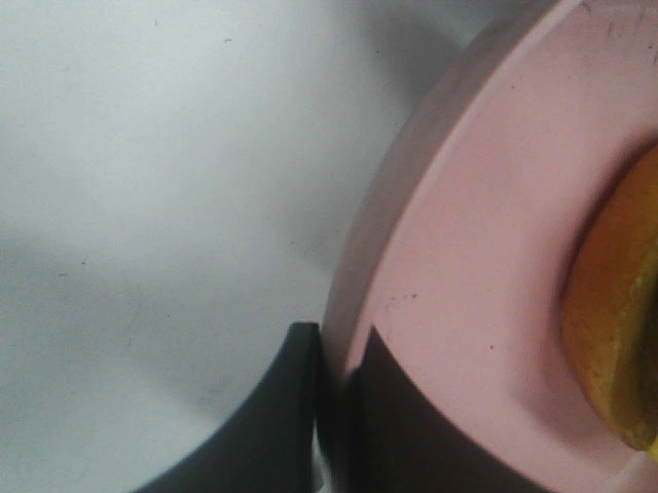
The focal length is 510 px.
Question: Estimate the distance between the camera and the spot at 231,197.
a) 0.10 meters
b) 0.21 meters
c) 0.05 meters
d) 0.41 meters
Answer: b

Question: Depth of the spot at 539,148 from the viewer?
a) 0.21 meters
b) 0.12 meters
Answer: b

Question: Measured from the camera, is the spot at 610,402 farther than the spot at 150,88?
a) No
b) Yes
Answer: a

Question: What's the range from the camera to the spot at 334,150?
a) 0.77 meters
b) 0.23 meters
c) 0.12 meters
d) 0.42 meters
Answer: b

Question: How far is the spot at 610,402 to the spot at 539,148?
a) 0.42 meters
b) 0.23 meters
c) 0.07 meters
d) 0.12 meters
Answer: c

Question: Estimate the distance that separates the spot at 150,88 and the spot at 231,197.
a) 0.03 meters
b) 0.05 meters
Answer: b

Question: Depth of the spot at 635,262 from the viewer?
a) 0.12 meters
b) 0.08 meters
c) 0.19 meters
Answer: a

